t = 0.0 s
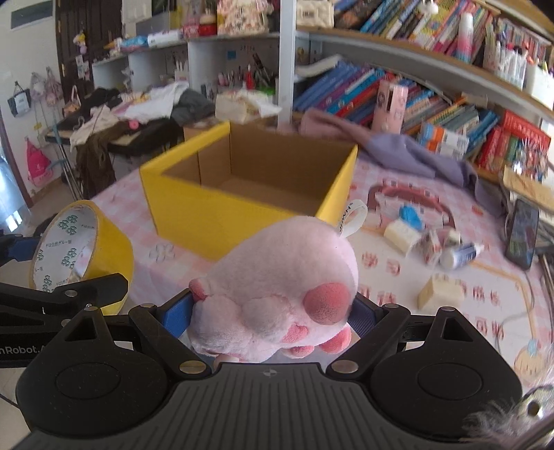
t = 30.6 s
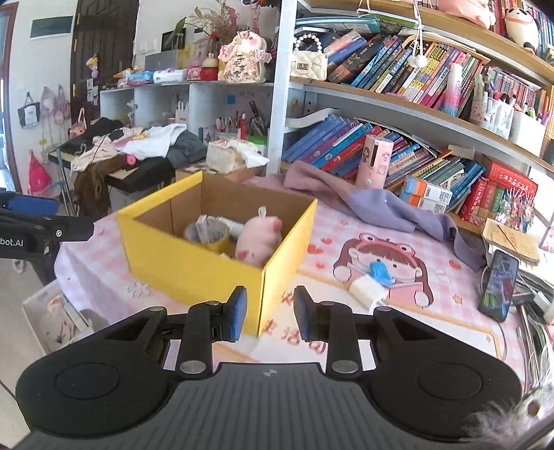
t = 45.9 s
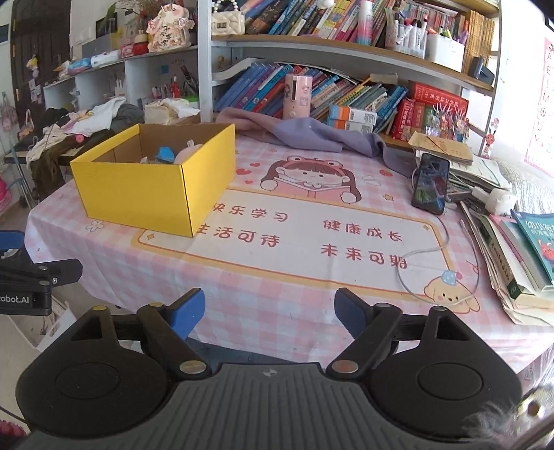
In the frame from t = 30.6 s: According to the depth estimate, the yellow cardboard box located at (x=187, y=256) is 297 mm from the camera.
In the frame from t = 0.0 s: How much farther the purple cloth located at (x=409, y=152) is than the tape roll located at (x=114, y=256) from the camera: 414 mm.
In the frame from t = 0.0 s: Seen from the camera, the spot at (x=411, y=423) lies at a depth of 35 mm.
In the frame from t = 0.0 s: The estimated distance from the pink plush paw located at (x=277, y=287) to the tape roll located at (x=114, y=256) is 109 mm.
